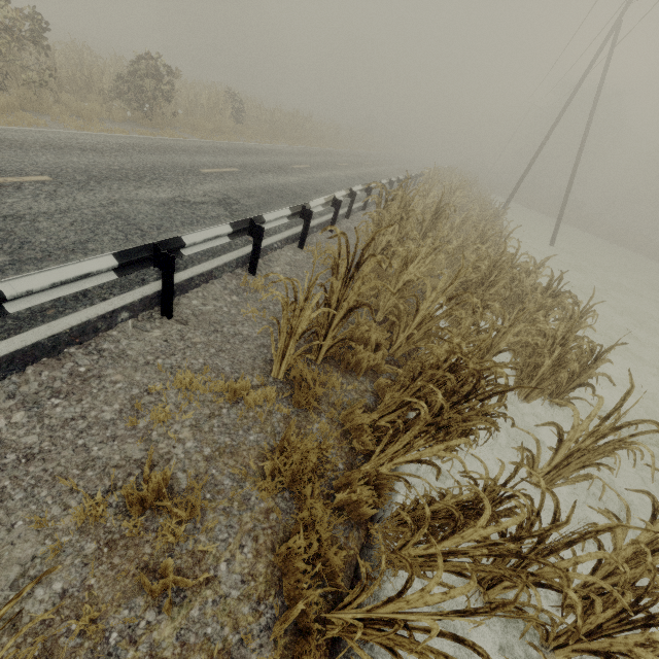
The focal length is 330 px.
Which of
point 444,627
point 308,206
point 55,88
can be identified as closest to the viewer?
point 444,627

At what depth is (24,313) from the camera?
3.46 metres

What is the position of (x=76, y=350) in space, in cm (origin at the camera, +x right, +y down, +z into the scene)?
(-265, 22, 345)

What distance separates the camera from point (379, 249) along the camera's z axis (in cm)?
687

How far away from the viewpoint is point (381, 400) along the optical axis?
14.1ft

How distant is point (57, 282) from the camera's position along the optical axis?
2992 millimetres

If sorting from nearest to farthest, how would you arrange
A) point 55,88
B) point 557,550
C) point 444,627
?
point 557,550 → point 444,627 → point 55,88

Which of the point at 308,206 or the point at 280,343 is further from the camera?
the point at 308,206

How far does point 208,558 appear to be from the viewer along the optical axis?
93.6 inches

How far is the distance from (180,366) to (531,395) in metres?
5.49

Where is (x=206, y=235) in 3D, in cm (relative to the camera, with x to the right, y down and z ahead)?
(-174, -133, 465)

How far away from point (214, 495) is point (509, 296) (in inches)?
307

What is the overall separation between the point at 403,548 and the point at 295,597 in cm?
112

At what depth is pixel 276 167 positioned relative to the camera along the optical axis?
13.1 meters

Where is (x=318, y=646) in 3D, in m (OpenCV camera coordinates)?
(-0.08, 2.20, 2.29)

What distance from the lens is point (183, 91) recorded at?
65.7 feet

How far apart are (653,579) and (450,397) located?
70.3 inches

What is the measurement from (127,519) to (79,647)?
2.26ft

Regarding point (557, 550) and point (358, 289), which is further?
point (358, 289)
